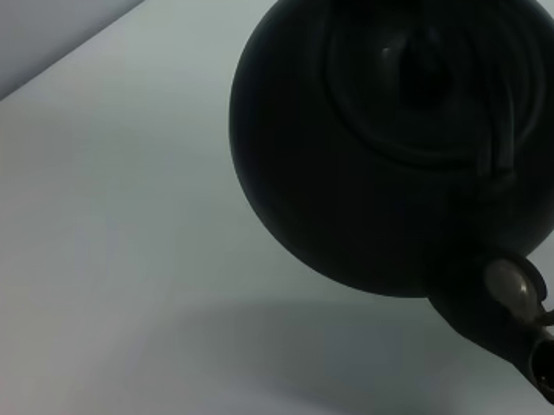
Say the depth of the point at (81, 194). (in mm) ~508 mm
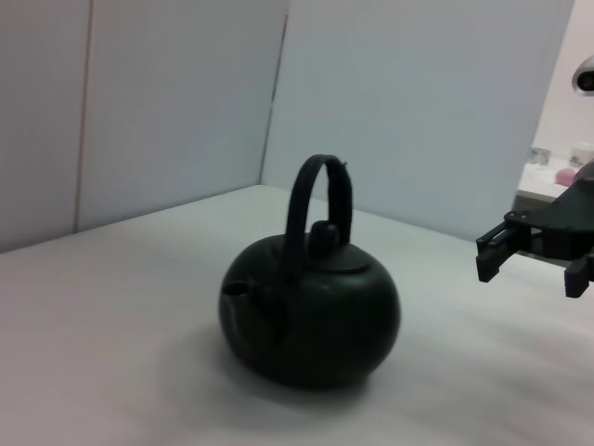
Say the depth of the point at (221, 107). (in mm) ~798 mm
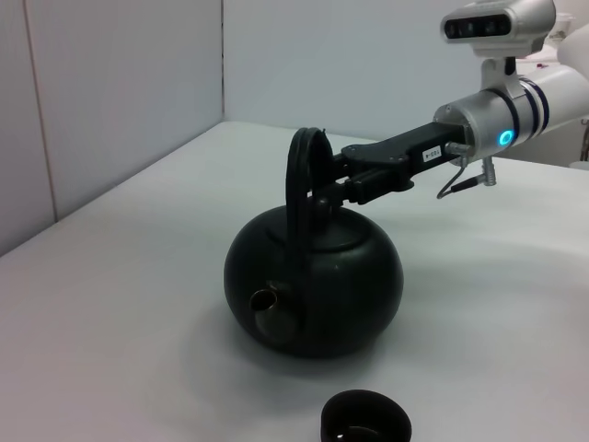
Say the depth of the point at (200, 425). (in mm) ~353 mm
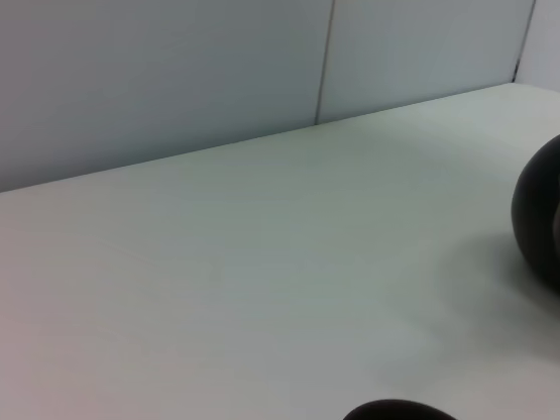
Say the depth of the point at (96, 219). (in mm) ~376 mm
